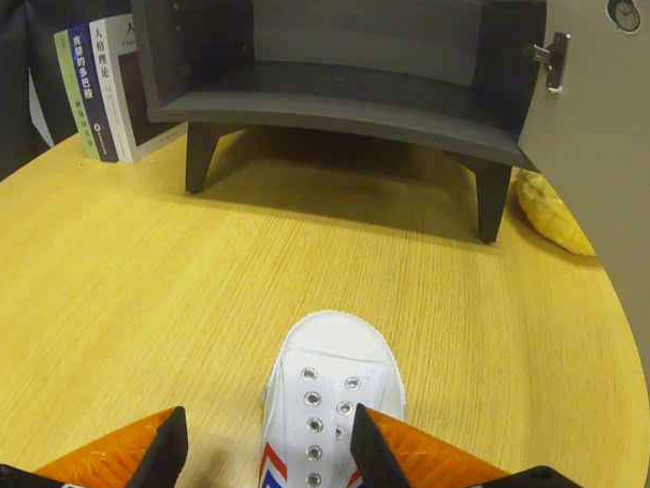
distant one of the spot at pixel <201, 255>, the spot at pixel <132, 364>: spot at pixel <201, 255>
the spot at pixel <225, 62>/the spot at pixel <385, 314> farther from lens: spot at pixel <225, 62>
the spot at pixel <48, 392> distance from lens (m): 0.17
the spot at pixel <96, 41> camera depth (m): 0.29
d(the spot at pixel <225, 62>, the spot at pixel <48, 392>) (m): 0.45
